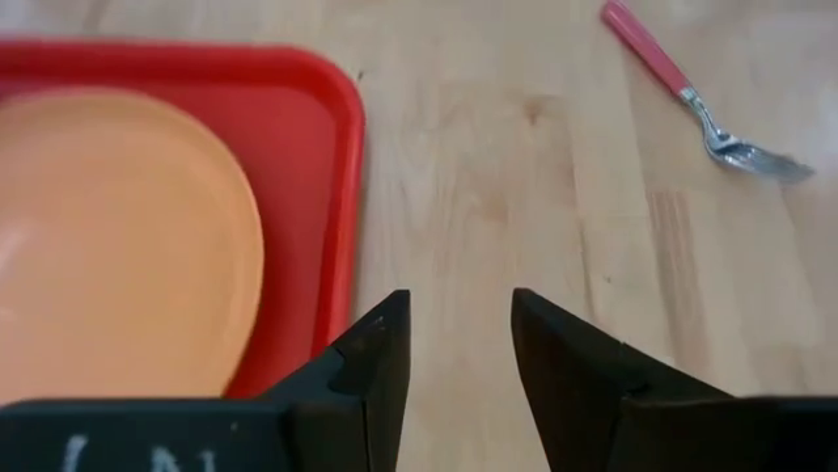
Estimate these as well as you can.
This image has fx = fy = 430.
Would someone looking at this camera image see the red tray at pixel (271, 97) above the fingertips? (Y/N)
Y.
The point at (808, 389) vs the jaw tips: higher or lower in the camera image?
In the camera image, the point at (808, 389) appears lower than the jaw tips.
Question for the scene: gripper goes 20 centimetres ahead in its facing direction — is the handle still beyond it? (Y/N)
Y
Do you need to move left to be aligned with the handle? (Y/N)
N
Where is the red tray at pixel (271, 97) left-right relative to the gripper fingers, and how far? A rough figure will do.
Probably 12 centimetres left.
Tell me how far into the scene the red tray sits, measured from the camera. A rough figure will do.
I'd estimate 30 centimetres.
